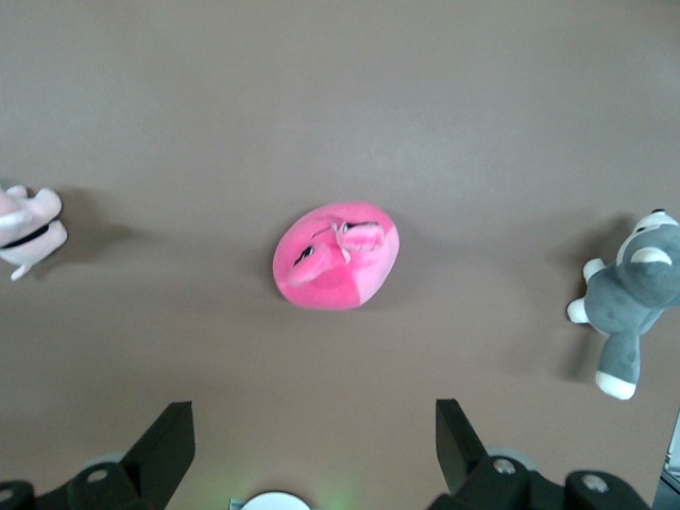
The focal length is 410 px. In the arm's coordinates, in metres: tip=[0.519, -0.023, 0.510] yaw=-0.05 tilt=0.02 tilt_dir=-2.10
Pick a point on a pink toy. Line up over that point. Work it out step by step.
Pink toy: at (334, 259)
Going straight down, the gripper lands at: (334, 265)
Error right in the image: about 0.000 m
Error up in the image: about 0.006 m
Image right, in the arm's axes = (cos(yaw), sin(yaw)) = (cos(-0.05), sin(-0.05)) = (0.999, -0.050)
Image up, in the arm's axes = (-sin(yaw), cos(yaw)) = (0.050, 0.999)
Move = error right * image right + error up * image up = 0.000 * (0.999, -0.050) + 0.006 * (0.050, 0.999) = (0.000, 0.006) m
Target = tip + move = (0.519, -0.023) + (0.000, 0.006) = (0.519, -0.017) m
Length of the move = sqrt(0.000^2 + 0.006^2) = 0.006 m
Already lined up (within 0.02 m)? 0.006 < 0.02, so yes
